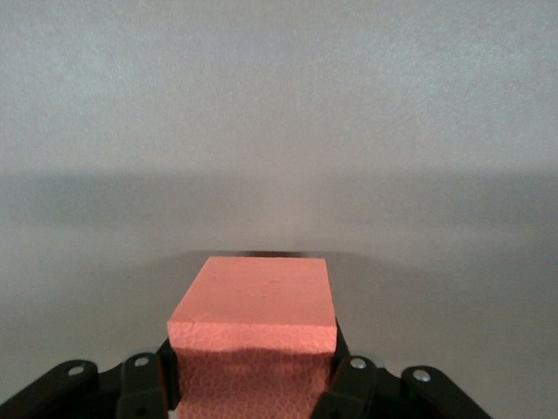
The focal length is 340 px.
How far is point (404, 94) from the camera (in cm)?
17.4
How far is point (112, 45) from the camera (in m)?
0.173
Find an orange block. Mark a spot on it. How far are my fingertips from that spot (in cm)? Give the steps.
Where the fingertips would meet: at (260, 341), depth ≈ 16.4 cm
Orange block: at (253, 329), depth ≈ 11.7 cm
Forward = object depth - fingertip depth = 11.7 - 16.4 = -4.7 cm
Right of the fingertips ≈ 0.0 cm
Down from the fingertips ≈ -2.2 cm
Distance = sqrt(forward^2 + right^2 + down^2) = sqrt((-4.7)^2 + 0.0^2 + (-2.2)^2) = 5.2 cm
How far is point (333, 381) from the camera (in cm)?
10.4
